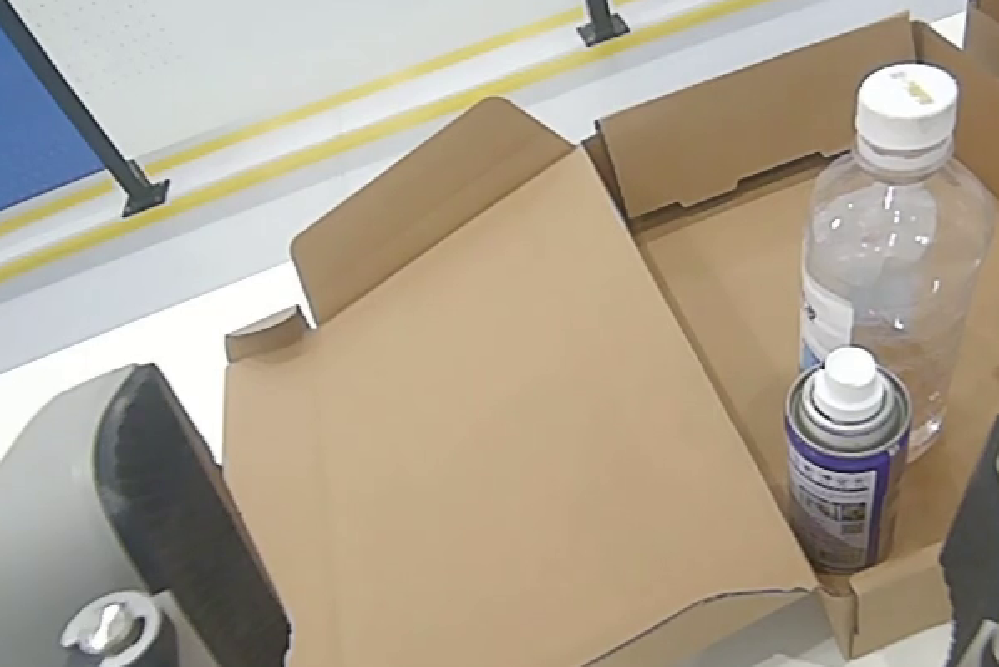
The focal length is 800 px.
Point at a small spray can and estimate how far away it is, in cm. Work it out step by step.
Location: (847, 413)
Edge pixels: (789, 459), (904, 459)
Size in pixels = 904 − 789 = 115 px
Actual size ≈ 4.0 cm
Distance = focal length × actual size ÷ size in pixels = 800 × 4.0 ÷ 115 = 27.8 cm
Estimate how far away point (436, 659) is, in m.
0.338
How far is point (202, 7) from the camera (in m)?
2.122
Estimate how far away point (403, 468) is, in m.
0.408
